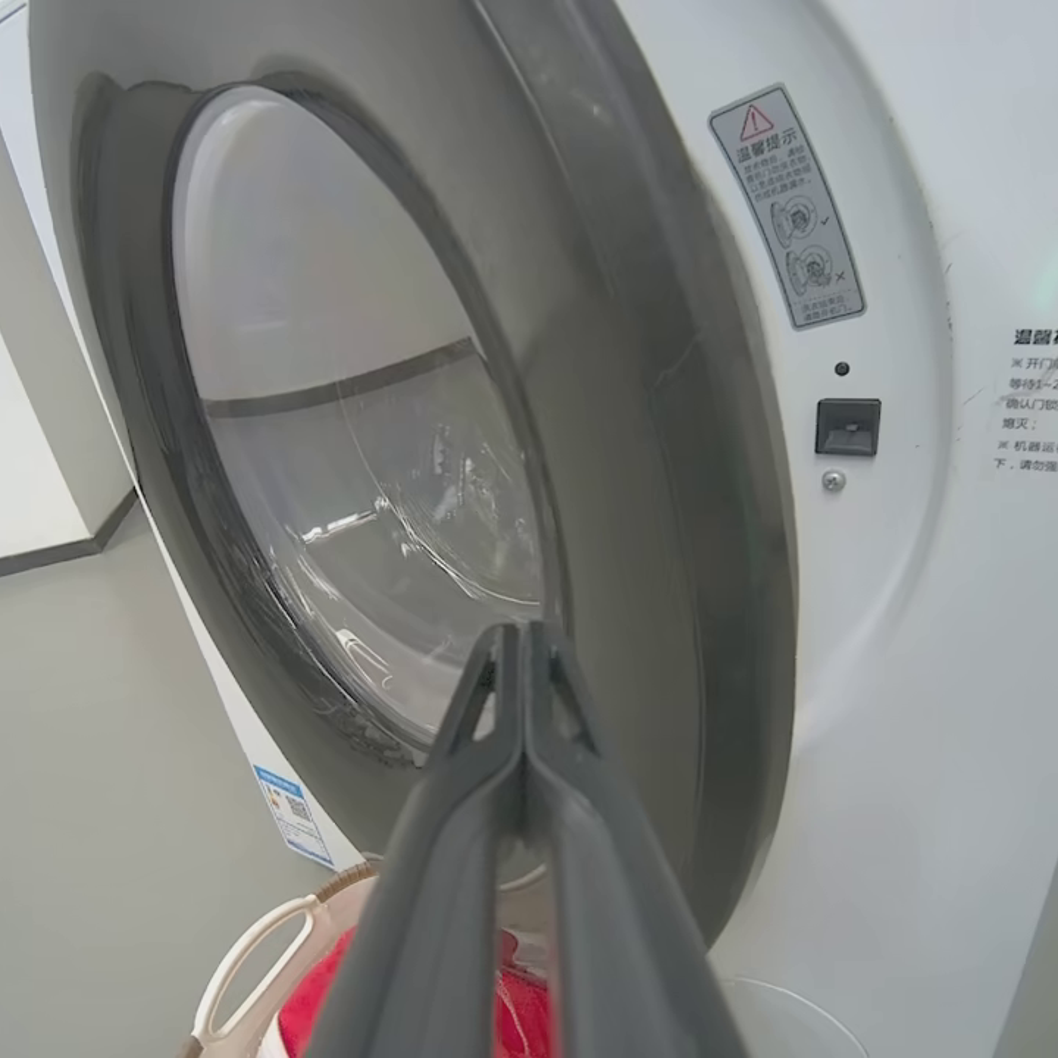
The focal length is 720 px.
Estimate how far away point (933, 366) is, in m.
0.233
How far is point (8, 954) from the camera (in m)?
0.619
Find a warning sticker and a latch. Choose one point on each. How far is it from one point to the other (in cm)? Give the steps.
Warning sticker: at (786, 206), depth ~ 24.0 cm
Latch: at (845, 426), depth ~ 25.9 cm
Difference in the image plane ~ 7.7 cm
Depth difference = 25.9 - 24.0 = 1.9 cm
Straight-line distance = sqrt(difference in the image plane**2 + depth difference**2) = sqrt(7.7**2 + 1.9**2) = 7.9 cm
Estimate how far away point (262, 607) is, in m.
0.453
